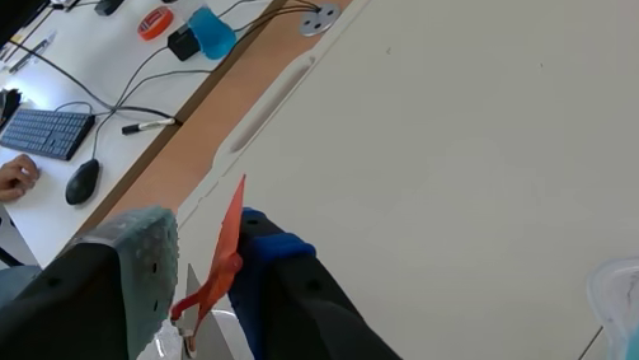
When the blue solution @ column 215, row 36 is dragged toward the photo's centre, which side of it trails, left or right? left
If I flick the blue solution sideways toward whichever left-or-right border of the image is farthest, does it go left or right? right
